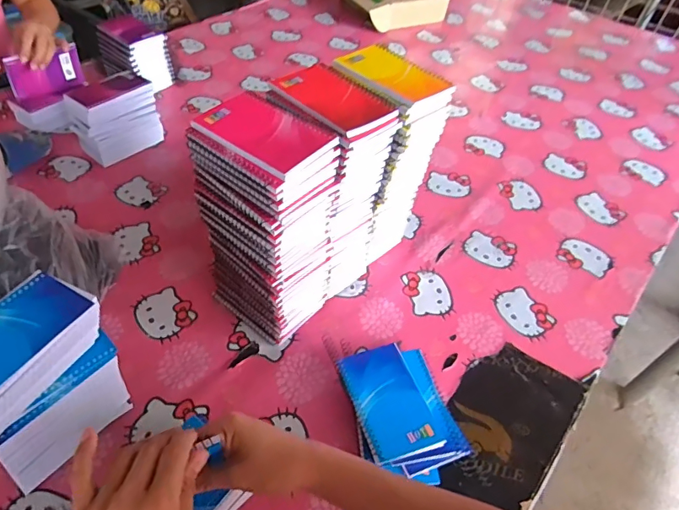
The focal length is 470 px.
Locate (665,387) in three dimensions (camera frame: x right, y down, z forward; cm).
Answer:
(119.2, 48.8, 184.2)

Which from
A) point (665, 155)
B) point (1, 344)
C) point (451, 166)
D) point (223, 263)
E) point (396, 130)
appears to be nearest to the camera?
point (1, 344)

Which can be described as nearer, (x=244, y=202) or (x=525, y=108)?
(x=244, y=202)

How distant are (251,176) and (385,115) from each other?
0.174m

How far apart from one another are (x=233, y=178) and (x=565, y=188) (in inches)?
29.01

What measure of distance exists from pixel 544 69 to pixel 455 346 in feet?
3.212

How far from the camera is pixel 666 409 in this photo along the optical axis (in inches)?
70.72

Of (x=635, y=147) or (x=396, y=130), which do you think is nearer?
(x=396, y=130)

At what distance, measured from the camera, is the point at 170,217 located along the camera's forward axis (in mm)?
795

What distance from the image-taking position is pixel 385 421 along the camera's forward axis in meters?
0.550

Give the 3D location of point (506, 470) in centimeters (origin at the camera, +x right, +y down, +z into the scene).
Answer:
(19.4, 25.3, 57.3)

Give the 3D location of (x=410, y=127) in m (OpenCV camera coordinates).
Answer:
(0.081, -0.148, 0.560)

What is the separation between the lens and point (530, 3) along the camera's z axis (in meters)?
1.726

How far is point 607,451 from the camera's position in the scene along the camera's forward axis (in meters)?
1.641

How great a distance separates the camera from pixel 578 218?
0.905m

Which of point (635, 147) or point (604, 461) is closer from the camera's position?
point (635, 147)

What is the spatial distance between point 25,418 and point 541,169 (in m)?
0.958

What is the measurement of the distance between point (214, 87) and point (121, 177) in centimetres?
37.8

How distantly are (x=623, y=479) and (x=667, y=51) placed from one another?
1345 millimetres

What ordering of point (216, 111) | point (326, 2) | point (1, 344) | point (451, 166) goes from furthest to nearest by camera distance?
point (326, 2) → point (451, 166) → point (216, 111) → point (1, 344)

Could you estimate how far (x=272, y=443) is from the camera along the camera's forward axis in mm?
410

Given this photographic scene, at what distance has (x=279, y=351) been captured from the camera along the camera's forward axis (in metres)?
0.636

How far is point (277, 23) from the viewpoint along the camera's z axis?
140.1cm
